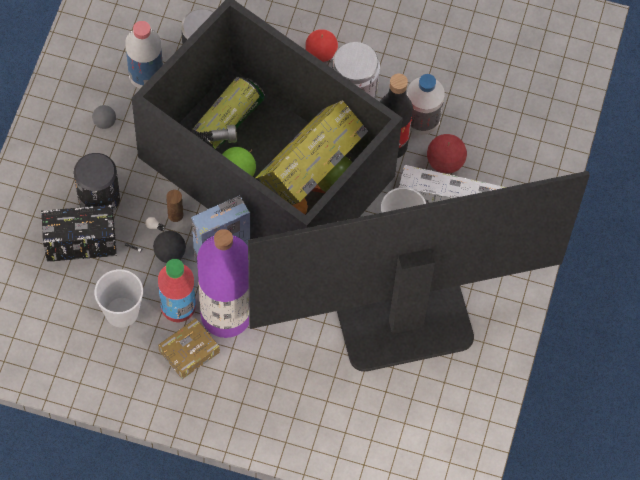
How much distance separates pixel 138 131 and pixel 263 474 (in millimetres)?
638

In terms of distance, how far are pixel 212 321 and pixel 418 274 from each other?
1.266ft

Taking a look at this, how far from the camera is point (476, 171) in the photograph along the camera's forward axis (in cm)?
378.7

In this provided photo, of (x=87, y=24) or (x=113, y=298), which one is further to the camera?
(x=87, y=24)

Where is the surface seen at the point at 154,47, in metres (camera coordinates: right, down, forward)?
(-0.292, -0.340, 3.736)

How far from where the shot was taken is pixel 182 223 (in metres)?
3.727

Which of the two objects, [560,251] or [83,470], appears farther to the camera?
[83,470]

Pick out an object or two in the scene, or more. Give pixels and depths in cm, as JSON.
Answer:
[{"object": "bottle", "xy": [426, 104], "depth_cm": 372.5}, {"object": "ball", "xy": [169, 246], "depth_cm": 364.8}]

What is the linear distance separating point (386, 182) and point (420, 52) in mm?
286

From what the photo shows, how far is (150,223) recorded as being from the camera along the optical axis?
3.704 metres

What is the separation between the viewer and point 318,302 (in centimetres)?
350.4

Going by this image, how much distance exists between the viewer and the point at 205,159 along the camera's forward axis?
356.8 cm

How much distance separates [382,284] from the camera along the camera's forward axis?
3499 mm

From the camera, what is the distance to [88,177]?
3638mm

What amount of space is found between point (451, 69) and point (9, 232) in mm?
857

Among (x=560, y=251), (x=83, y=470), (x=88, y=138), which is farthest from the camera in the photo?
(x=83, y=470)

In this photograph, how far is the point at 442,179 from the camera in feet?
12.259

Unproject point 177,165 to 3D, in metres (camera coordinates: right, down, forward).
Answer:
(-0.248, -0.130, 3.678)
